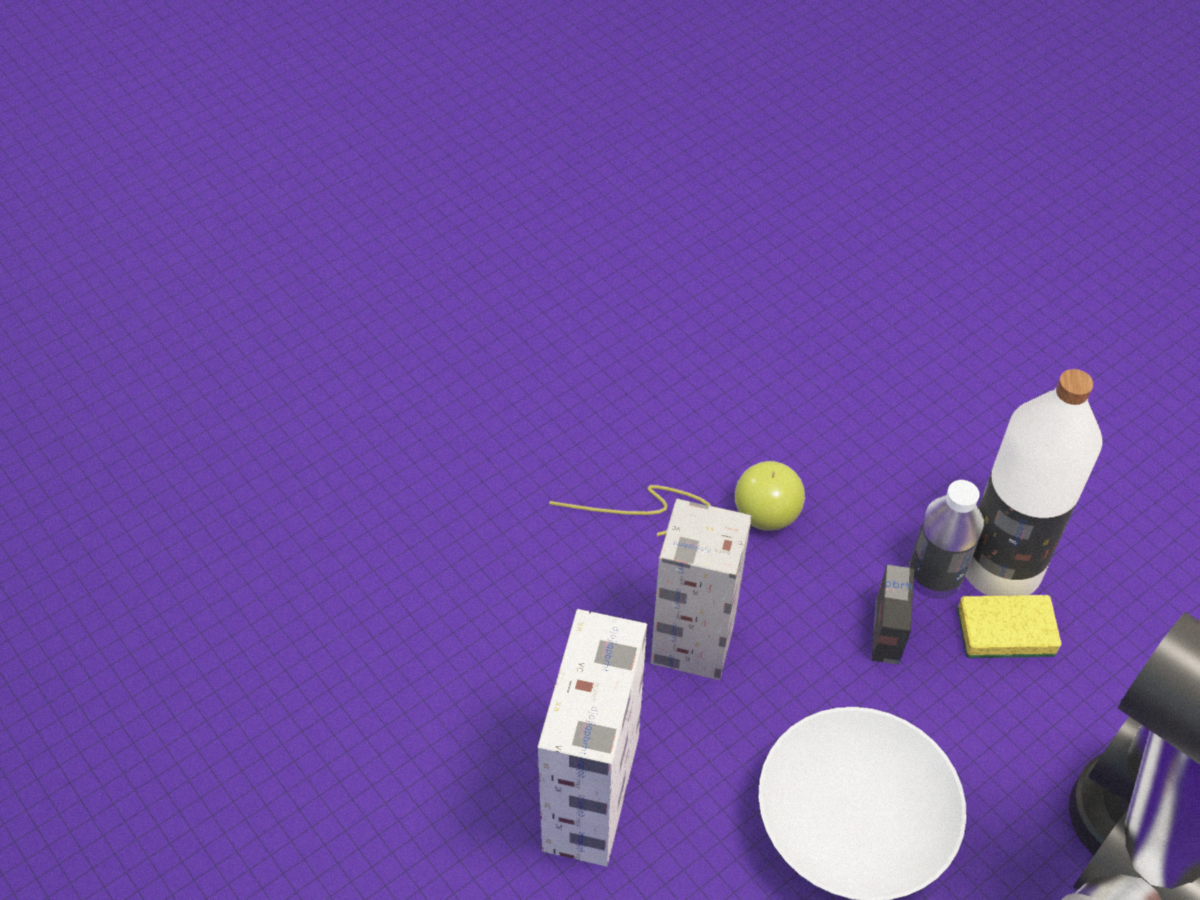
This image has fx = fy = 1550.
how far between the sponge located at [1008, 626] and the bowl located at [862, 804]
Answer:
0.25 metres
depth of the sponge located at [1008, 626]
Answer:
1.59 metres
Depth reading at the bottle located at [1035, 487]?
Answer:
1.48 metres
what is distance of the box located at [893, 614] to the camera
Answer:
1.55 metres
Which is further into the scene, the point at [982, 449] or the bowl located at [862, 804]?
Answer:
The point at [982, 449]
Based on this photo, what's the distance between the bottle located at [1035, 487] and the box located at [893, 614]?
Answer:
0.19 metres
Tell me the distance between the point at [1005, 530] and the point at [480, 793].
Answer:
0.58 metres
